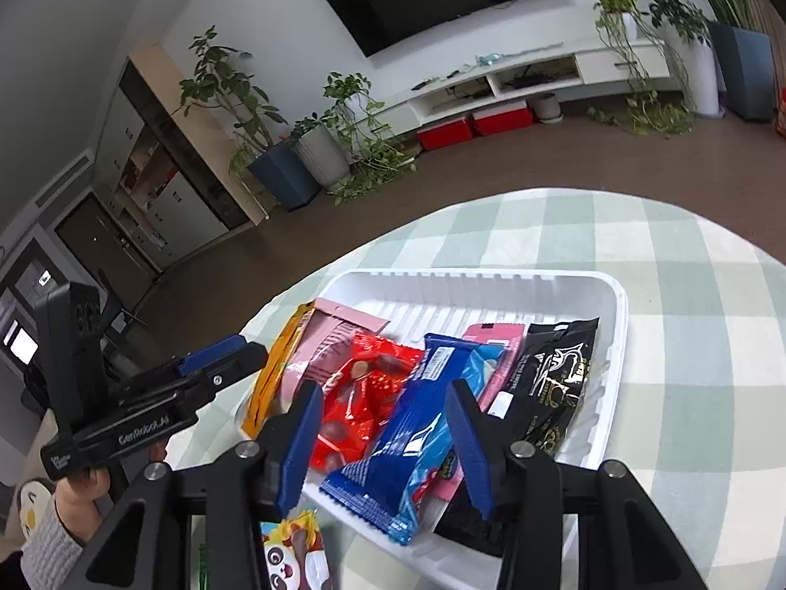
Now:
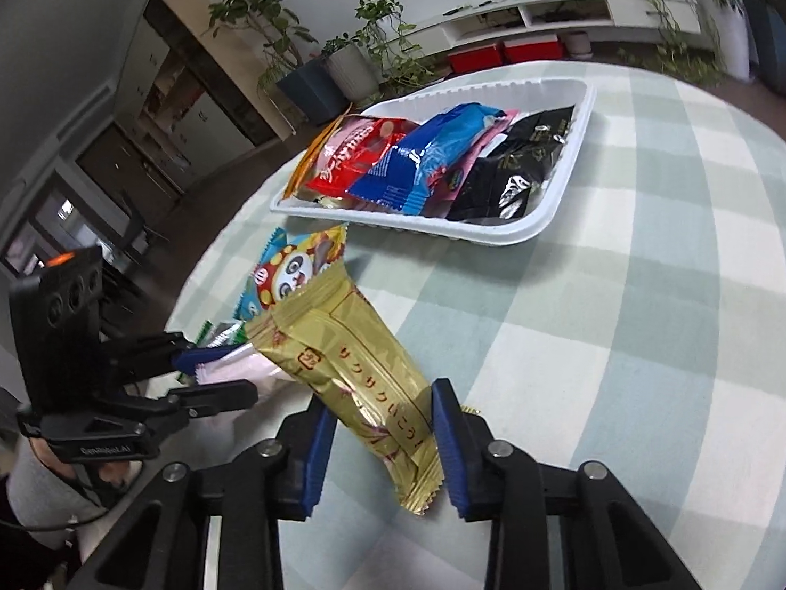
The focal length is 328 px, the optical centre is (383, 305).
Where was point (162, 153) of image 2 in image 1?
[139, 231]
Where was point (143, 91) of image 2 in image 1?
[120, 164]
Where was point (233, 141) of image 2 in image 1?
[207, 223]
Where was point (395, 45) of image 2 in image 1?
[363, 126]
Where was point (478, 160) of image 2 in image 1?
hidden
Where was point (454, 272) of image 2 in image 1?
hidden
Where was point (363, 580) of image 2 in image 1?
out of view
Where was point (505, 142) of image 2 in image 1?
[509, 405]
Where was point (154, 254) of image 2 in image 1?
[134, 335]
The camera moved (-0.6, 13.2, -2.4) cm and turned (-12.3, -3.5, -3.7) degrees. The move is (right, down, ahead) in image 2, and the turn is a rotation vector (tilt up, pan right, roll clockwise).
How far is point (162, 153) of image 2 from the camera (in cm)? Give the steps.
Match in image 1: (139, 231)
Lens distortion: too large to triangulate
Depth by eye ~ 368.5 cm
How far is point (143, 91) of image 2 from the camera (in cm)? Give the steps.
Match in image 1: (120, 164)
Lens distortion: too large to triangulate
Depth by eye ~ 262.0 cm
